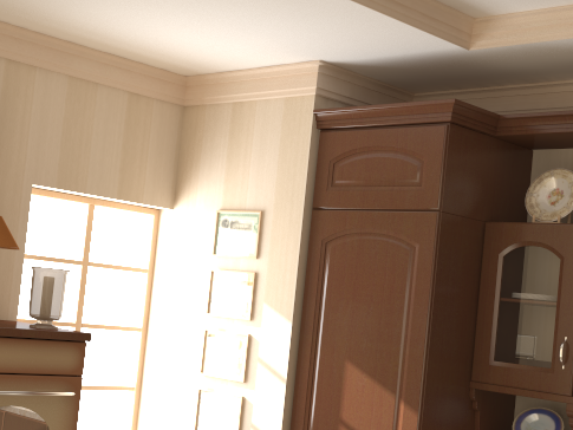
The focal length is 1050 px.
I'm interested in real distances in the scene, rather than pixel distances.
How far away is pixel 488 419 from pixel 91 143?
76.6 inches

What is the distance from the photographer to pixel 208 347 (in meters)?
4.44

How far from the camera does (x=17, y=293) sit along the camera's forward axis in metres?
4.11

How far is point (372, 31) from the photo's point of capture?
145 inches

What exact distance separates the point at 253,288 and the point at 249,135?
0.66 metres

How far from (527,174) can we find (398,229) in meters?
0.67

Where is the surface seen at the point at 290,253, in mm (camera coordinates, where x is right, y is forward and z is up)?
(12, 4208, -154)

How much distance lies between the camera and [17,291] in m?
4.11

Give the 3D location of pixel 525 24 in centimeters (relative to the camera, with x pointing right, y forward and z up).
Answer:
(81, 368, 65)

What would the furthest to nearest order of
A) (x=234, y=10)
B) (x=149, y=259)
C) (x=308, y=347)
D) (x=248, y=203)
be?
1. (x=149, y=259)
2. (x=248, y=203)
3. (x=308, y=347)
4. (x=234, y=10)

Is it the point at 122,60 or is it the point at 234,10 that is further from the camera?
the point at 122,60

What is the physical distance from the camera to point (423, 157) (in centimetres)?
388

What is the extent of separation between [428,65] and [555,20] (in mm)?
625

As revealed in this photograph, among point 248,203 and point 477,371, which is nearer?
point 477,371

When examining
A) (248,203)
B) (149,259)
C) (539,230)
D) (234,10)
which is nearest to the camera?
(234,10)

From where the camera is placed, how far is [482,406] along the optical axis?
3999 millimetres

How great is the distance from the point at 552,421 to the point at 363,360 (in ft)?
2.36

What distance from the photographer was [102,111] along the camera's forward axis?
14.5 feet

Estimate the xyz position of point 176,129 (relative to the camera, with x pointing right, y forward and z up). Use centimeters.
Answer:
(-50, 472, 39)

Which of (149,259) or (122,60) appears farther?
(149,259)

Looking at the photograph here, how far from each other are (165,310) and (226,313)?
388 mm

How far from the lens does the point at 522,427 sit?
3984mm

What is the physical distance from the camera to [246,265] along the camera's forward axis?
172 inches
